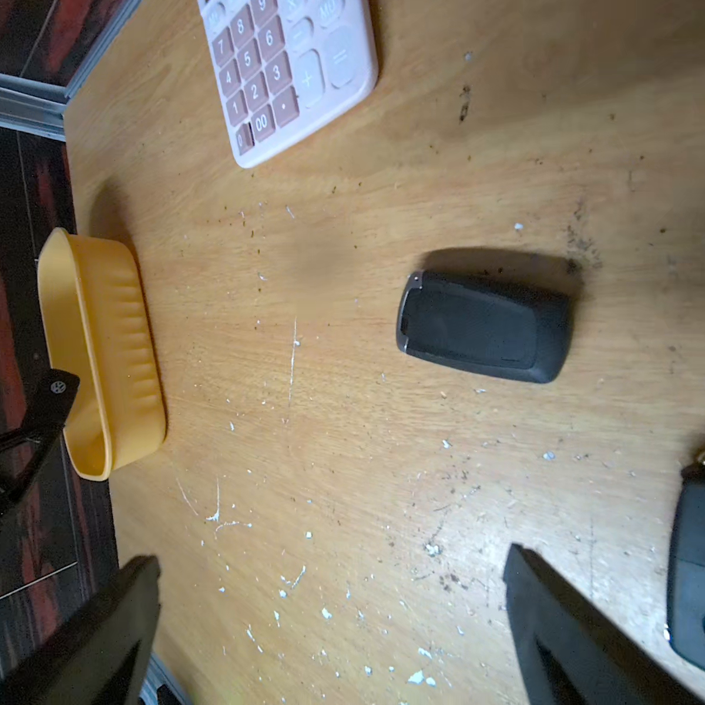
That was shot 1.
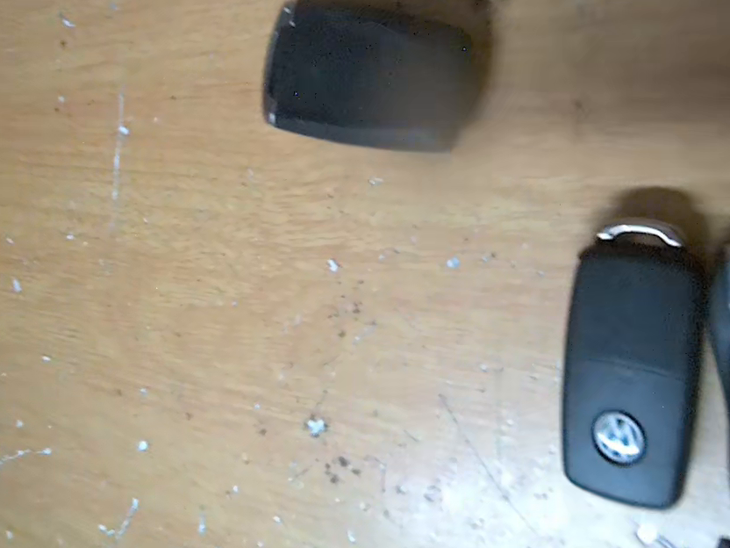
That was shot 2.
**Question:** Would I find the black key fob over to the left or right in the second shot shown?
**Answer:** right

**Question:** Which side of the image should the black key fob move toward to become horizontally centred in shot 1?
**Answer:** left

